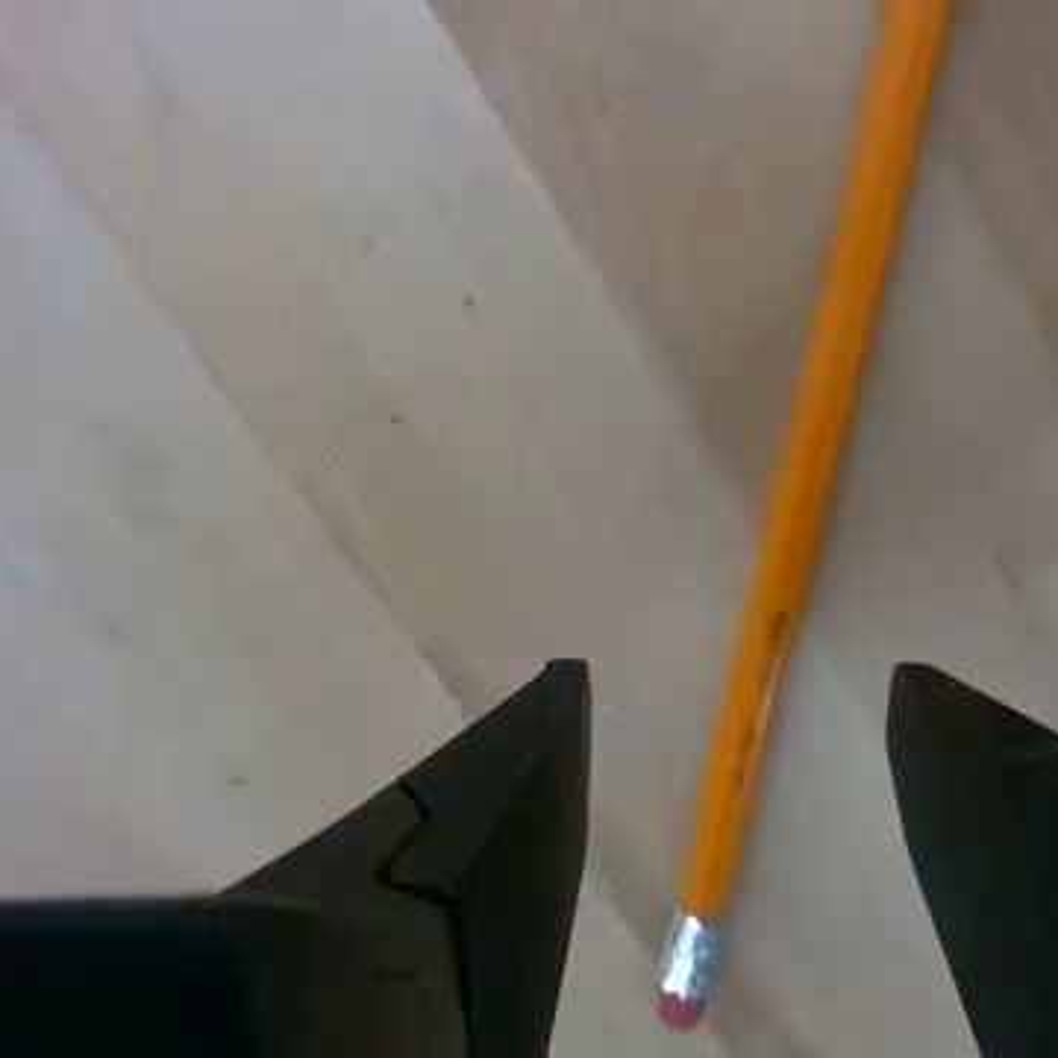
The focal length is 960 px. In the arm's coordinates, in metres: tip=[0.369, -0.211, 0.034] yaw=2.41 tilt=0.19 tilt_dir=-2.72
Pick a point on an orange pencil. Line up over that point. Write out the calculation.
Orange pencil: pixel (821, 483)
Going straight down, the gripper lands at: (725, 659)
Error right in the image ≈ 0.012 m
Error up in the image ≈ 0.024 m
Image right, in the arm's axes = (cos(yaw), sin(yaw)) = (cos(2.41), sin(2.41)) = (-0.744, 0.668)
Image up, in the arm's axes = (-sin(yaw), cos(yaw)) = (-0.668, -0.744)
Move = error right * image right + error up * image up = 0.012 * (-0.744, 0.668) + 0.024 * (-0.668, -0.744) = (-0.025, -0.010) m
Target = tip + move = (0.369, -0.211) + (-0.025, -0.010) = (0.344, -0.221) m
Distance to move = sqrt((-0.025)^2 + (-0.010)^2) = 0.027 m
Lined up already (within 0.02 m)? 0.027 >= 0.02, so no
